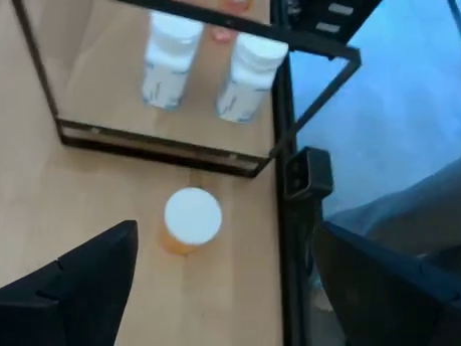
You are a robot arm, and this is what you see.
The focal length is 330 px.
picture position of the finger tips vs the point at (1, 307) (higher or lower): Higher.
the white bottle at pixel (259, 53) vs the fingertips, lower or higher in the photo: Higher.
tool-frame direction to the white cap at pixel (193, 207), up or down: Down.
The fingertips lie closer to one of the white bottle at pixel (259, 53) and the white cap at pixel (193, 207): the white cap.
